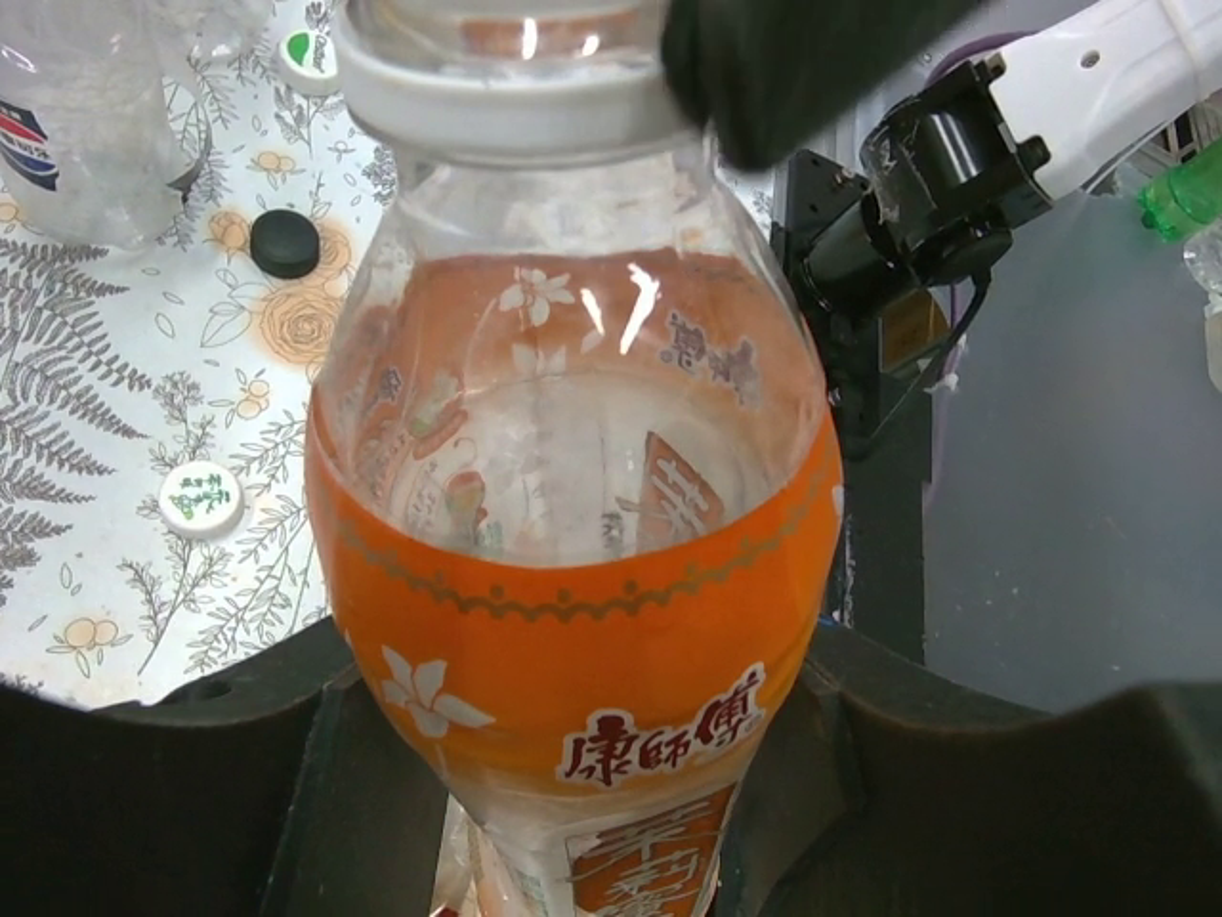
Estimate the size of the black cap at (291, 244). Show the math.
Physical size ≈ 2.9 cm
Opposite edges: (251, 244), (319, 244)
Apparent size = 319 - 251 = 68 px
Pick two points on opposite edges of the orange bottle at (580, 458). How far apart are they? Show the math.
Physical size ≈ 5.3 cm
Opposite edges: (306, 458), (837, 458)
Apparent size = 837 - 306 = 531 px
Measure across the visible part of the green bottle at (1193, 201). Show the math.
Physical size ≈ 5.7 cm
Opposite edges: (1174, 169), (1207, 224)
Apparent size = √((1207 - 1174)² + (224 - 169)²) = 64 px
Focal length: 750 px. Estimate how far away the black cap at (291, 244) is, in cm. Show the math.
Distance from the camera = focal length × physical size / apparent size = 750 × 2.9 / 68 = 32.0 cm
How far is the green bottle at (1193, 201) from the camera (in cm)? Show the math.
Distance from the camera = focal length × physical size / apparent size = 750 × 5.7 / 64 = 66.8 cm
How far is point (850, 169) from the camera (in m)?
0.527
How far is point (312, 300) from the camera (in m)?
0.344
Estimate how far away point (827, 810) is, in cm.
6.6
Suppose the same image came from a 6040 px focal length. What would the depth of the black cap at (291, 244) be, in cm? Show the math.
Distance from the camera = focal length × physical size / apparent size = 6040 × 2.9 / 68 = 257.6 cm
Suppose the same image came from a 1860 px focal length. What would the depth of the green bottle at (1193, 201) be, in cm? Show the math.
Distance from the camera = focal length × physical size / apparent size = 1860 × 5.7 / 64 = 165.7 cm
